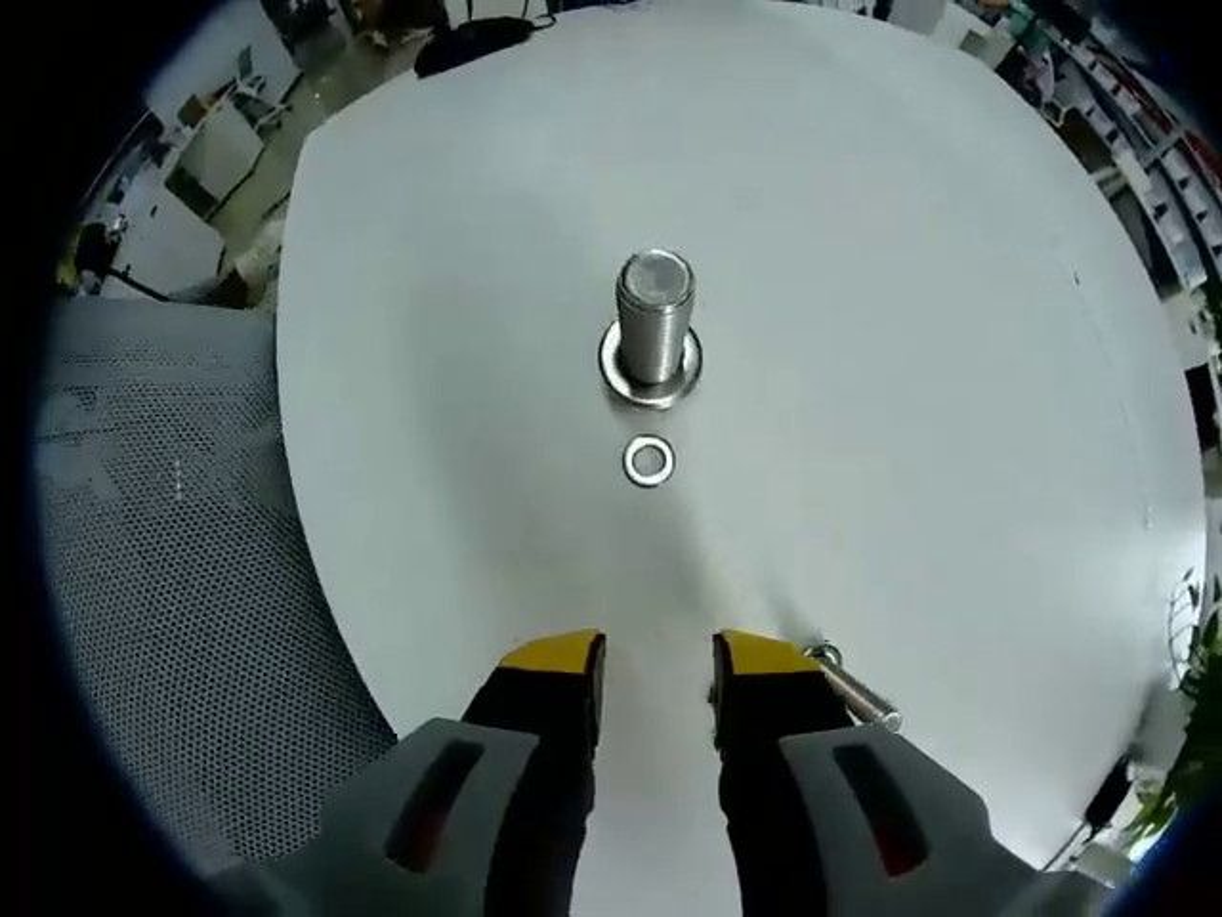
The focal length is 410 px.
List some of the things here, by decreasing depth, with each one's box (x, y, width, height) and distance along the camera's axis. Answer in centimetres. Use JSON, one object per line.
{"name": "silver metal washer", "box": [622, 434, 54, 55], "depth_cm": 15.2}
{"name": "silver metal washer", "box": [600, 321, 103, 90], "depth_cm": 13.9}
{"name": "silver metal bolt", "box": [802, 642, 101, 90], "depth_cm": 9.3}
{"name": "silver metal bolt", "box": [617, 248, 78, 138], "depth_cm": 9.0}

